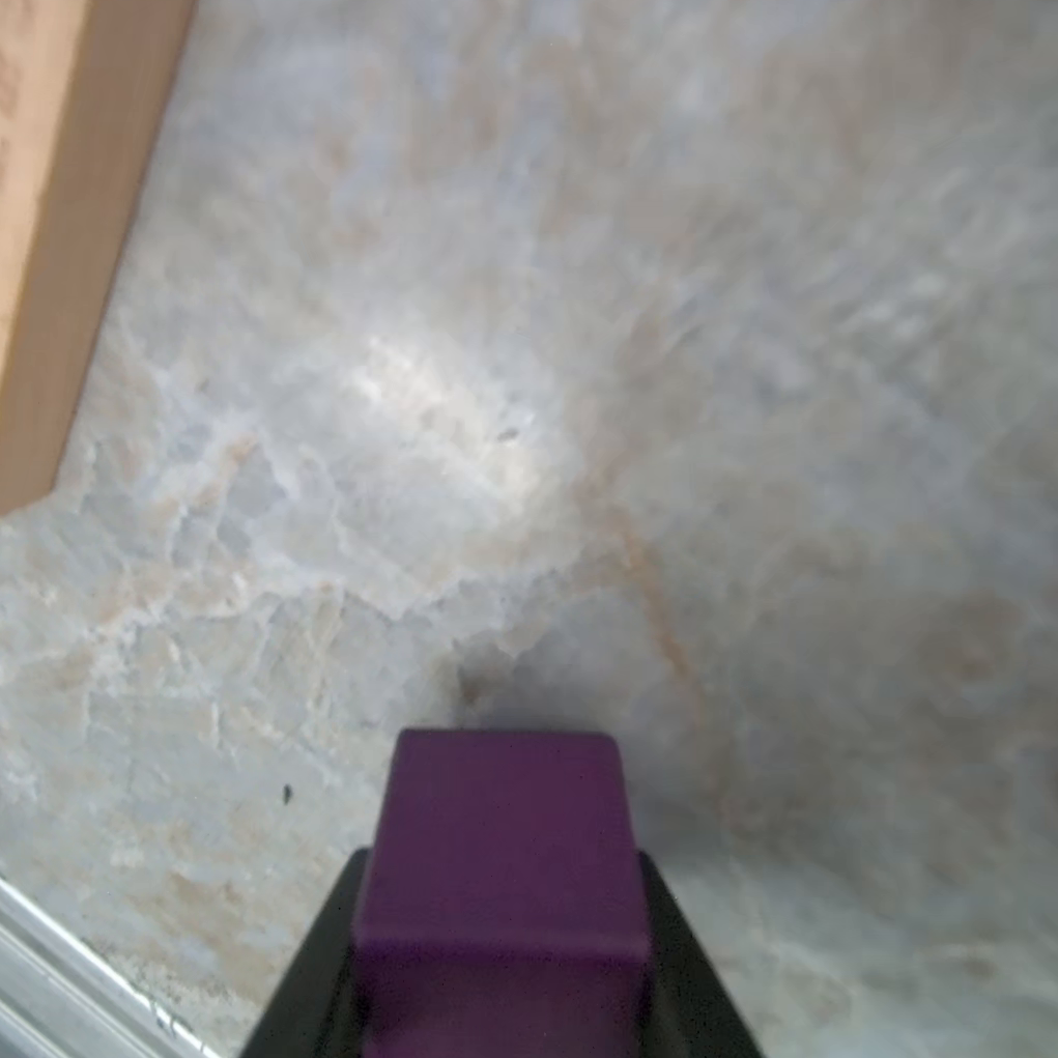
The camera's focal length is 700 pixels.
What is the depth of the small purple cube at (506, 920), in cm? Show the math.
True span ≈ 3.0 cm
Edges: (354, 920), (647, 920)
Apparent span = 647 − 354 = 293 px
Depth = focal length × true span / apparent span = 700 × 3.0 / 293 = 7.2 cm
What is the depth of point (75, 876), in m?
0.141
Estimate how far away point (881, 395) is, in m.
0.073
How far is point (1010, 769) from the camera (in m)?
0.081
